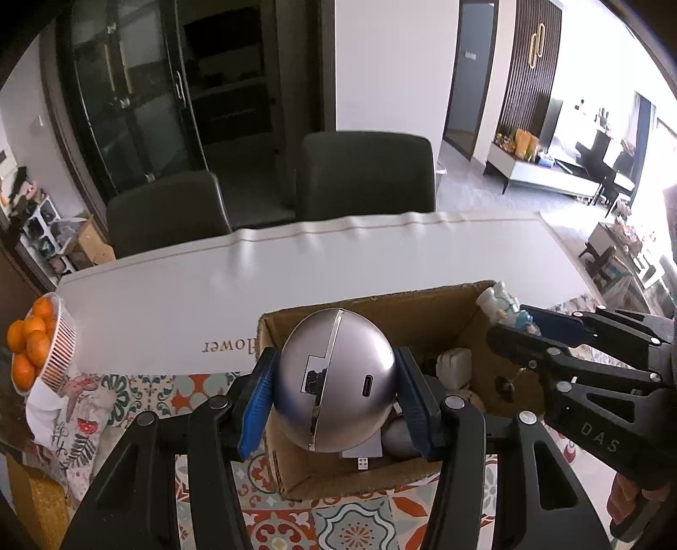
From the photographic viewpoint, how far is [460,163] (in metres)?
2.413

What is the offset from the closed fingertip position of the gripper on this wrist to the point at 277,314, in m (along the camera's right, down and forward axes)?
(-0.049, -0.013, 0.085)

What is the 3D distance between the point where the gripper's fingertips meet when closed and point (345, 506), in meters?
0.244

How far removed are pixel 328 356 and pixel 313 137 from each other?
25.12 inches

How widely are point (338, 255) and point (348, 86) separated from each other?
3.237ft

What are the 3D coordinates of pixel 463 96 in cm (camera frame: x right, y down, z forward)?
(170.1, -255.1, 246.2)

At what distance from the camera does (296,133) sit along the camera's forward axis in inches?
50.75

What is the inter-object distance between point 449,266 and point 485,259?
0.094m

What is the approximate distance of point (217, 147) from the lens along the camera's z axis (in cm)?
261.2

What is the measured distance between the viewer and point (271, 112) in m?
1.195

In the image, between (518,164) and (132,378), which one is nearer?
(132,378)

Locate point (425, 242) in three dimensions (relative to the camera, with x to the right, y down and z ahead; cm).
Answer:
(18.0, -9.1, 49.4)

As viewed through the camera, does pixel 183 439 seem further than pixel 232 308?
No

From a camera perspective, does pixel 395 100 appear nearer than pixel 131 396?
No

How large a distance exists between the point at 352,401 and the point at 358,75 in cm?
129.6

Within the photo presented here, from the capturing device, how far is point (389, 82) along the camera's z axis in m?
0.934

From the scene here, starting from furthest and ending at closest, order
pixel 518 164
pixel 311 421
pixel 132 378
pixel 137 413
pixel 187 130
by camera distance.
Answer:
pixel 518 164, pixel 187 130, pixel 132 378, pixel 137 413, pixel 311 421

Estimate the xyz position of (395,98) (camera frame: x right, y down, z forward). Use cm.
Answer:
(29.3, -92.9, 100.6)

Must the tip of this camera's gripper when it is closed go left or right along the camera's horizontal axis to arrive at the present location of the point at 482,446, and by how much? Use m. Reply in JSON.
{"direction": "right", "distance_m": 0.041}

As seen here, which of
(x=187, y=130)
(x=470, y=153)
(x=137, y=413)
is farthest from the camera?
(x=470, y=153)

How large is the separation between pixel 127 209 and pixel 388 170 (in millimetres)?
694

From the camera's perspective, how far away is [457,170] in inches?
89.87

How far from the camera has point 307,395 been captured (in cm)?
9.2

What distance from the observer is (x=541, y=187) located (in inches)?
77.51

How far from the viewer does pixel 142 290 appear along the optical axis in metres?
0.425

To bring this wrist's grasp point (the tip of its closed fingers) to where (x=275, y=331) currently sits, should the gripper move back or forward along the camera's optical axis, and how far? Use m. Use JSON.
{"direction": "forward", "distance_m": 0.098}

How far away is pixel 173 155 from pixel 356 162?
1.185 meters
